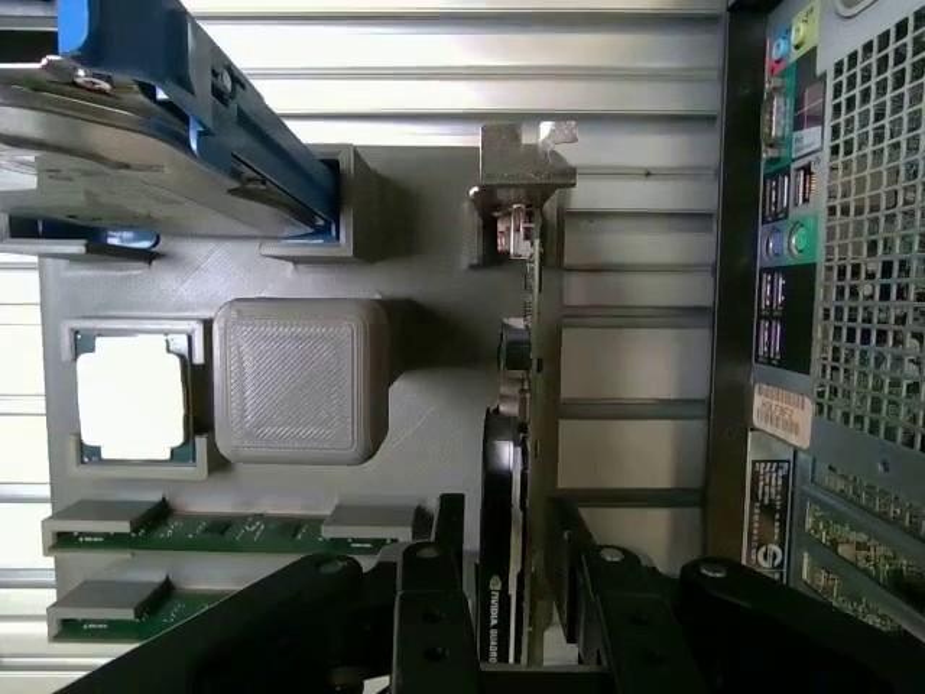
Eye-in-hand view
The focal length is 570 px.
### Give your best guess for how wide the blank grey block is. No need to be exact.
approximately 3 centimeters

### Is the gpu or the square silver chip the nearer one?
the gpu

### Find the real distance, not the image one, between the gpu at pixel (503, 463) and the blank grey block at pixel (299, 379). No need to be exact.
approximately 8 centimeters

